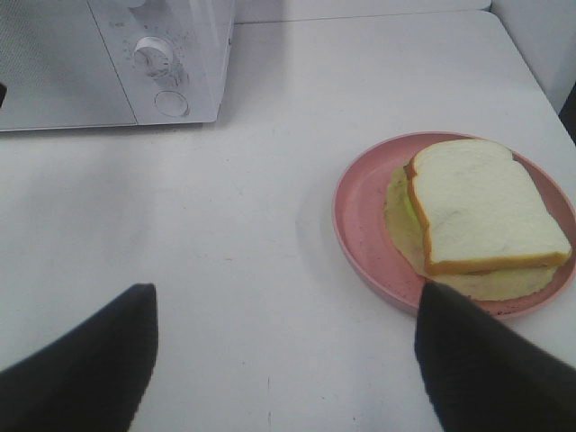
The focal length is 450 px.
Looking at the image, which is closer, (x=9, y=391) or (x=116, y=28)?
(x=9, y=391)

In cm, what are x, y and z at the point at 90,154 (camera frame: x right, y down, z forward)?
(-22.8, -5.1, 52.3)

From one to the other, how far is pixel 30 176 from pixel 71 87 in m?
0.111

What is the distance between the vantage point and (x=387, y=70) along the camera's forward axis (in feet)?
1.956

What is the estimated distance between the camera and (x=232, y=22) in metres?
0.641

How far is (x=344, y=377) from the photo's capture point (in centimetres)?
34.6

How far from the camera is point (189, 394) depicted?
1.130ft

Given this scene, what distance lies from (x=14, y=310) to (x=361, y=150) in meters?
0.371

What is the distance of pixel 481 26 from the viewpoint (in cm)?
65.6

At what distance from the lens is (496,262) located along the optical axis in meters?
0.356

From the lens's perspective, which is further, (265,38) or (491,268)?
(265,38)

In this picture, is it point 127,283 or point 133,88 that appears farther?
point 133,88

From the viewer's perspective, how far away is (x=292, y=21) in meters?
0.690

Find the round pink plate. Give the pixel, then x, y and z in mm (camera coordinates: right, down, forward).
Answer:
[360,226], at (69, 26, 426)

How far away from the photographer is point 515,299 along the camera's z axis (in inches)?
14.39

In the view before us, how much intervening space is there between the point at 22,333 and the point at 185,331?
0.140 meters

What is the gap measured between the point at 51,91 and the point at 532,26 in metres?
0.586

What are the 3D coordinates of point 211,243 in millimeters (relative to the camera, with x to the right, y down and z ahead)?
(-74, 43, 433)
